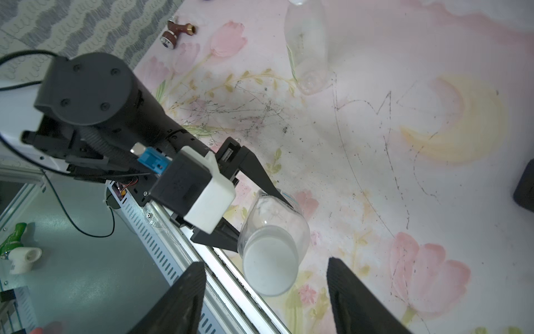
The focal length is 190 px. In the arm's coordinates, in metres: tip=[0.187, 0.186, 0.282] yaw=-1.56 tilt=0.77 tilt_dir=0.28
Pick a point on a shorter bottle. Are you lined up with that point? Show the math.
Shorter bottle: pixel (273, 241)
Going straight down, the gripper lands at: (277, 258)
Offset right in the image ~ -0.003 m
Offset up in the image ~ 0.009 m
Image right, in the arm's axes = (cos(yaw), sin(yaw)) = (cos(-1.56), sin(-1.56)) = (0.011, -1.000)
Image up, in the arm's axes = (-sin(yaw), cos(yaw)) = (1.000, 0.011)
Move = offset right * image right + offset up * image up = -0.003 * (0.011, -1.000) + 0.009 * (1.000, 0.011) = (0.009, 0.003) m
New position = tip + move = (0.187, 0.186) + (0.009, 0.003) = (0.196, 0.189) m
Length of the move = sqrt(0.009**2 + 0.003**2) = 0.009 m
Lined up (within 0.02 m)? 0.009 < 0.02, so yes
